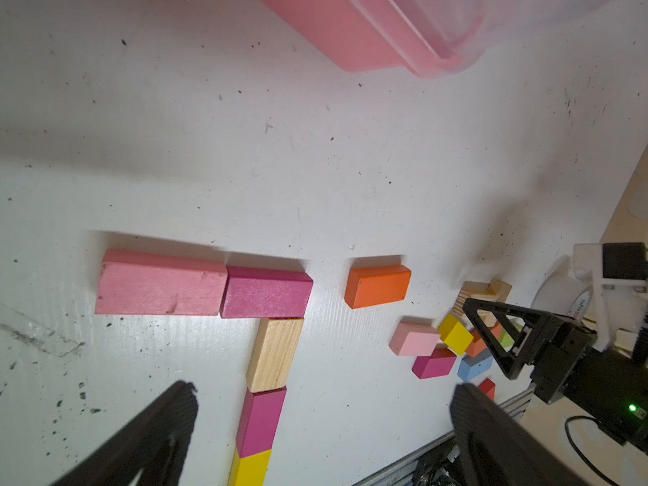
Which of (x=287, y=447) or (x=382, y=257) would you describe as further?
(x=287, y=447)

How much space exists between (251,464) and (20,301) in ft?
0.66

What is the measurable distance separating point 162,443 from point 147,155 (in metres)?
0.12

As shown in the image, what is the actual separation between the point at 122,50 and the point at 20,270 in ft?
0.35

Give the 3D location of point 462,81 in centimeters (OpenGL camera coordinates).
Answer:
(11.3, 12.3, -21.9)

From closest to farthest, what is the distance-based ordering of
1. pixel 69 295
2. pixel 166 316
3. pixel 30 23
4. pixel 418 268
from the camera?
pixel 30 23, pixel 69 295, pixel 166 316, pixel 418 268

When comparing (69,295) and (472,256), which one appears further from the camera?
(472,256)

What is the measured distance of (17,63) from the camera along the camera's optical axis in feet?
0.35

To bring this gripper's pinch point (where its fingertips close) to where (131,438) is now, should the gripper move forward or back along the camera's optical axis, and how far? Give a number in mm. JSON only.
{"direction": "back", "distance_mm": 28}

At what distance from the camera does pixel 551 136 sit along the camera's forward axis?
0.31m

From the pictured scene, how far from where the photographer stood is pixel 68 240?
134 millimetres

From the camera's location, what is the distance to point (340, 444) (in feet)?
1.03

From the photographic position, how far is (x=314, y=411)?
0.27m

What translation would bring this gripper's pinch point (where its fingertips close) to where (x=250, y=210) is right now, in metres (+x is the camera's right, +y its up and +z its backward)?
(-0.047, 0.069, -0.077)

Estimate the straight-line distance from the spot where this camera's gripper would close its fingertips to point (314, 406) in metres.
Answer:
0.20

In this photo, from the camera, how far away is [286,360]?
21.2cm

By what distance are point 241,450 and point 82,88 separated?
9.75 inches

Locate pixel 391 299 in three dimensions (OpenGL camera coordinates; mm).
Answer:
(62, -48, -250)

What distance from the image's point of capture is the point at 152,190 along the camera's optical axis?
14.3 centimetres

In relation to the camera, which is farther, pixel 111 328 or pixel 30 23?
pixel 111 328

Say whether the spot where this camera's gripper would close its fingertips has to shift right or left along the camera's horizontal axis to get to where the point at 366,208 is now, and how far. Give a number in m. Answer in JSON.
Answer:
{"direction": "right", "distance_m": 0.033}

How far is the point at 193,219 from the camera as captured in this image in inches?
6.22

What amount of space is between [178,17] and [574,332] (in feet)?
1.19

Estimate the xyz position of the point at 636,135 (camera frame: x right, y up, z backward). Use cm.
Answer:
(49.5, 16.1, -42.6)

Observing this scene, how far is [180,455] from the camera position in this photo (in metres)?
0.09

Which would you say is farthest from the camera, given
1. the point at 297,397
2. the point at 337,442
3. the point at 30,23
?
the point at 337,442

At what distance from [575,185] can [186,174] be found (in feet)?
1.62
